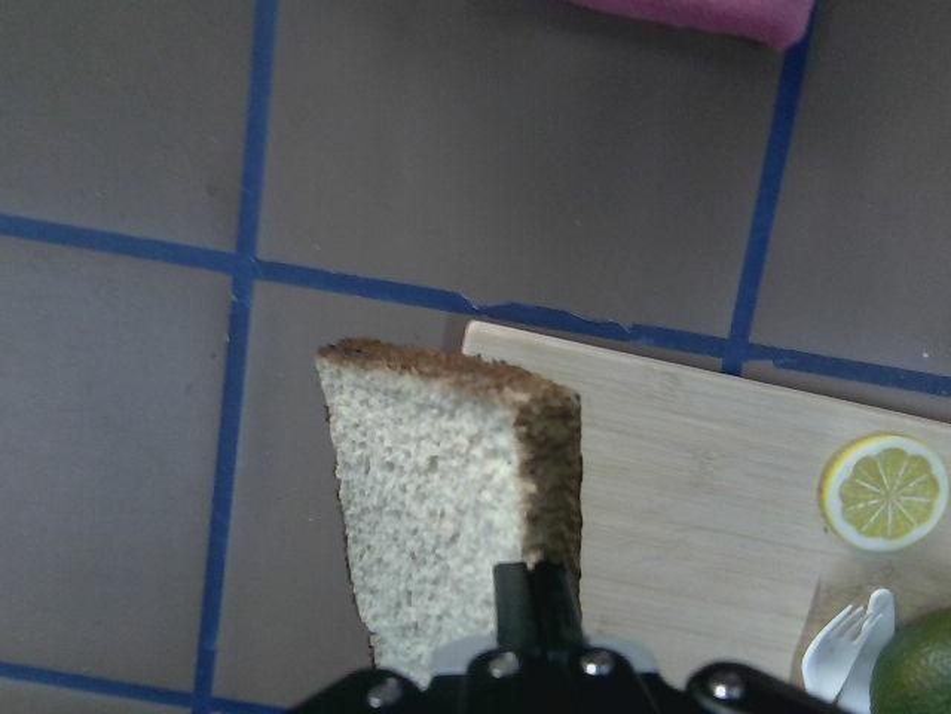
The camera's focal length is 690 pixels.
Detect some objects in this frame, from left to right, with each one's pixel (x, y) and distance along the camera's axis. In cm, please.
1. wooden cutting board: [706, 537], 33.8 cm
2. white plastic fork: [828, 661], 35.1 cm
3. lemon slice: [881, 493], 33.8 cm

